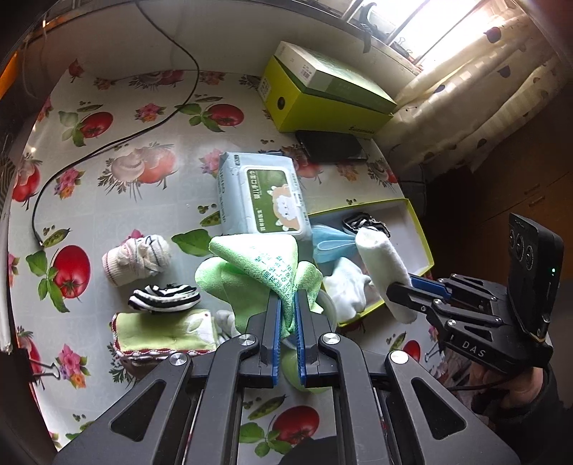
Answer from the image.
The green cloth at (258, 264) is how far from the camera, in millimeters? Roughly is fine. approx. 118 millimeters
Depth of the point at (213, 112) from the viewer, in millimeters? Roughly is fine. approx. 334 millimeters
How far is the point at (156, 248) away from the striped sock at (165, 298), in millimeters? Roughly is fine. approx. 55 millimeters
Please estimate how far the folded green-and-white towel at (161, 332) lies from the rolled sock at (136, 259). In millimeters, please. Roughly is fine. approx. 78 millimeters
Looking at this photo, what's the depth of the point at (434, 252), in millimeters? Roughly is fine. approx. 933 millimeters
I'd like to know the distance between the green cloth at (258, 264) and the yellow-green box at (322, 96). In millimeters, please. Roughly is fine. approx. 329 millimeters
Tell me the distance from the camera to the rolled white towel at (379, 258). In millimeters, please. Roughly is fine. approx. 169 millimeters
